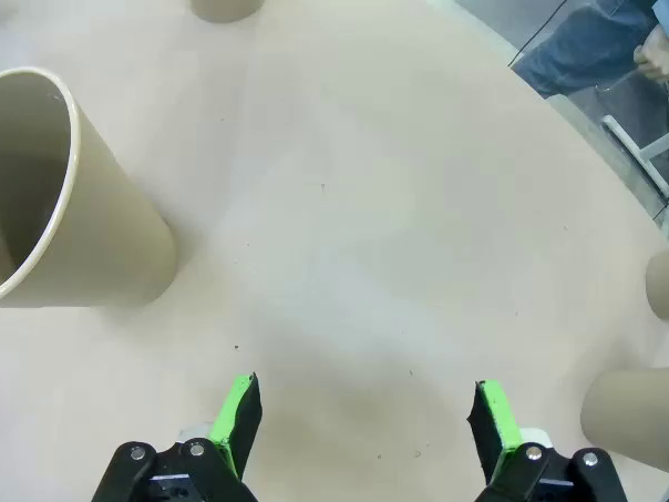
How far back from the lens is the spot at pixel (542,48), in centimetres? 81.0 centimetres, roughly.
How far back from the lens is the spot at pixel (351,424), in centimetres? 24.8 centimetres, roughly.
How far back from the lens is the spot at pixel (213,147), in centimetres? 27.4 centimetres, roughly.
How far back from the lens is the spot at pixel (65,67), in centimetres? 27.5 centimetres, roughly.
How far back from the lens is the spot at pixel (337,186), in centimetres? 27.8 centimetres, roughly.
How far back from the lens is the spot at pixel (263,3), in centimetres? 30.4 centimetres, roughly.
